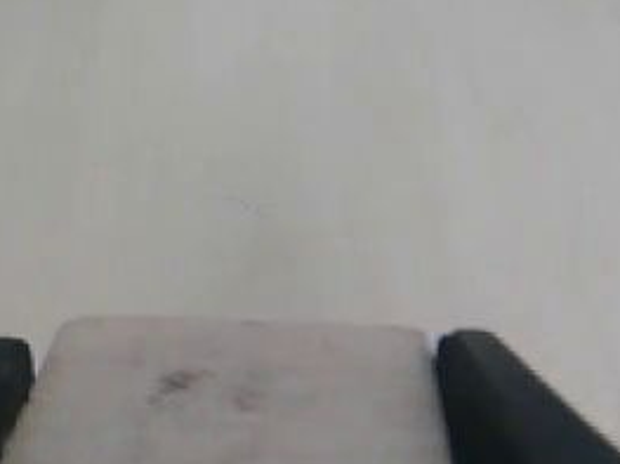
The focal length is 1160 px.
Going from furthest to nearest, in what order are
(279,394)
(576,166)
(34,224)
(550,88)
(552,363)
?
1. (550,88)
2. (576,166)
3. (34,224)
4. (552,363)
5. (279,394)

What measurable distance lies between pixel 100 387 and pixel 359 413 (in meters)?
0.03

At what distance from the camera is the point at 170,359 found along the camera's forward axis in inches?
4.94

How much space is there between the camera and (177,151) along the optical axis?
0.58 m

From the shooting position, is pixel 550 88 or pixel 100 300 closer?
pixel 100 300

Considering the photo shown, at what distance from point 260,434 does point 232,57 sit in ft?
1.85

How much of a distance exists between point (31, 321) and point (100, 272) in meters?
0.04

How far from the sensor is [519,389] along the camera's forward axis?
4.19 inches

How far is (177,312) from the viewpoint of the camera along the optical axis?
1.611ft

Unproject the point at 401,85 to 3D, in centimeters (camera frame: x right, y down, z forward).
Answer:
(5.1, -8.1, 64.3)

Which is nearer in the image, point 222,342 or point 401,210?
point 222,342

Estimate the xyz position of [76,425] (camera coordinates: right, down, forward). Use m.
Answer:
(-0.022, 0.018, 0.112)

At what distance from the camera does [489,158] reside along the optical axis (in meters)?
0.59

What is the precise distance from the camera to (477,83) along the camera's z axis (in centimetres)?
64.8

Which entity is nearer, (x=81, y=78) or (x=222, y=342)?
(x=222, y=342)

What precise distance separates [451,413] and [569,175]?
48.5 cm

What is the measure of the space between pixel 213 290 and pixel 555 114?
0.23 meters

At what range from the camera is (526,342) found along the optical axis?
0.49 m

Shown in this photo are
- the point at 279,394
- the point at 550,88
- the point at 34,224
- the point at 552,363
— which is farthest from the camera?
the point at 550,88

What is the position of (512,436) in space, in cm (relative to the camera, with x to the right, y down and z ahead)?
(1.6, 1.6, 9.7)

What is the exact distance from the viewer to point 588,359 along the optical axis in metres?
0.48

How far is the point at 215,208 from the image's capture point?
54.7 centimetres

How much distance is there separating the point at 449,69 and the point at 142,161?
0.19 meters
